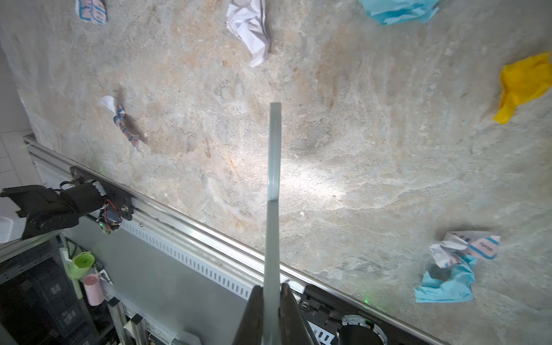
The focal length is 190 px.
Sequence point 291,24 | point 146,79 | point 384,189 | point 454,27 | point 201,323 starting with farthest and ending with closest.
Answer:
point 201,323 → point 146,79 → point 384,189 → point 291,24 → point 454,27

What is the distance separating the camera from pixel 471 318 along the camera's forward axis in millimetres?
241

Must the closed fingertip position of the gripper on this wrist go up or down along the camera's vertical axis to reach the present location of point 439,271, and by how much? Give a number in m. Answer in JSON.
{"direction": "down", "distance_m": 0.046}

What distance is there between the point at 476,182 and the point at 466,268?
0.085 meters

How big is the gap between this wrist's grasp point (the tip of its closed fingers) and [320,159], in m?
0.183

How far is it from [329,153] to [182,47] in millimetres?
235

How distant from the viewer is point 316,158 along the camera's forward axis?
24.4 centimetres

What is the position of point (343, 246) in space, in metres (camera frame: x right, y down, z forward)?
(0.110, 0.080, 0.274)

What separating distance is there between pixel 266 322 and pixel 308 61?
22.6cm

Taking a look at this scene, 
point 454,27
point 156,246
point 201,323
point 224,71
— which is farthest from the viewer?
point 201,323

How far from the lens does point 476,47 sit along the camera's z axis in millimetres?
160

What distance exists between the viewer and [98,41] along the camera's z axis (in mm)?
313

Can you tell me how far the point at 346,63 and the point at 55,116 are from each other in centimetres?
61.4

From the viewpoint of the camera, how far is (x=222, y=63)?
0.811ft

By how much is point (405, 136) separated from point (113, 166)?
1.729ft

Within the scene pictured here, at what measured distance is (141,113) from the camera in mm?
334

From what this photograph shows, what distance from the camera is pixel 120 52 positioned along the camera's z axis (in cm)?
30.5

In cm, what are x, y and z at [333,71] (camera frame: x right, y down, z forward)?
(7.1, -11.3, 20.4)

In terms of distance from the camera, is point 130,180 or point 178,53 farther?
point 130,180

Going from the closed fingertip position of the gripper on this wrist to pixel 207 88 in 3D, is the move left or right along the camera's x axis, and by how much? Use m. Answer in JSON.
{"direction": "left", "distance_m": 0.080}

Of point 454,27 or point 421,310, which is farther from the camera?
point 421,310

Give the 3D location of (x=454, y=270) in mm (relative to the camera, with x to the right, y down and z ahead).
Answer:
(203, 84, 208)

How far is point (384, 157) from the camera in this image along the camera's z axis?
0.702 feet

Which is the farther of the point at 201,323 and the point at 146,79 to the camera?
the point at 201,323

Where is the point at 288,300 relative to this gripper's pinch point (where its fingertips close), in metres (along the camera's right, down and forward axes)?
(0.011, -0.006, -0.013)

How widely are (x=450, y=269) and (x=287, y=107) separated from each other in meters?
0.259

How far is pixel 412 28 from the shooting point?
0.169 meters
